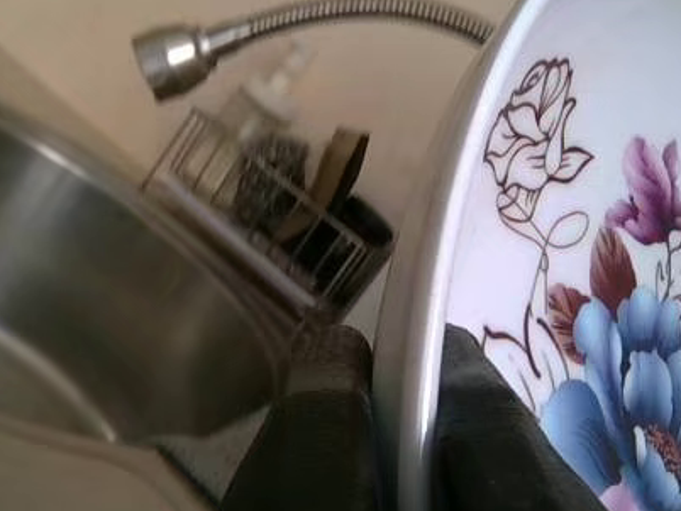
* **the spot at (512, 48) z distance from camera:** 0.087 m
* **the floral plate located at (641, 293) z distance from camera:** 0.148 m
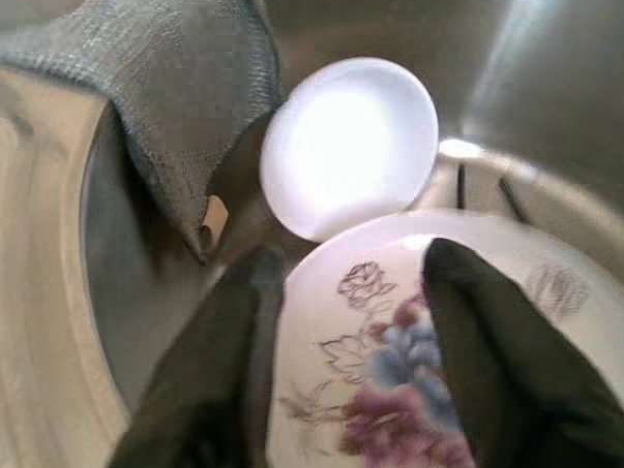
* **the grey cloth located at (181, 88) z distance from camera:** 0.186 m
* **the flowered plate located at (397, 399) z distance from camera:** 0.185 m
